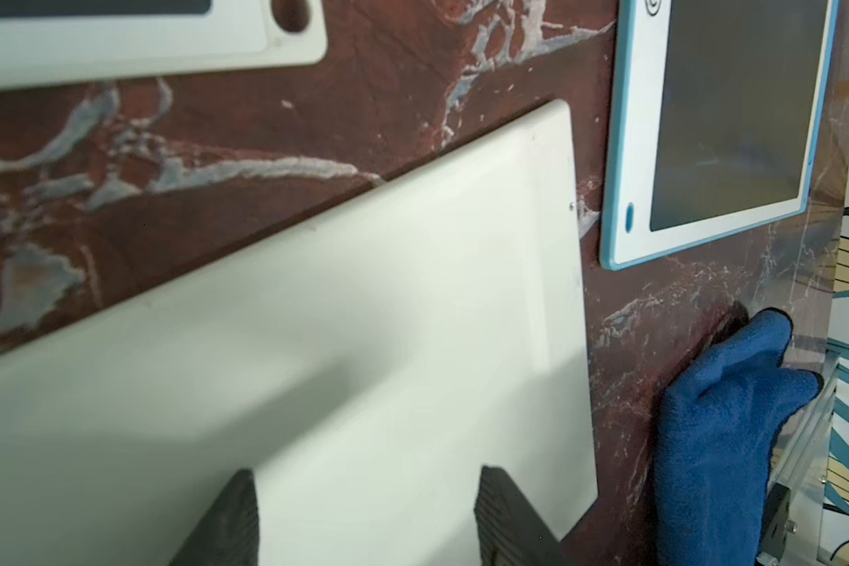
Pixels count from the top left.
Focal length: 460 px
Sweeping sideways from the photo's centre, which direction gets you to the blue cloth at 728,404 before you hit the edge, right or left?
right

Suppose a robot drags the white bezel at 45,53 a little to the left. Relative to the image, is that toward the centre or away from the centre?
away from the centre

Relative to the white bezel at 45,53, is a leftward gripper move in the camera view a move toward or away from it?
toward

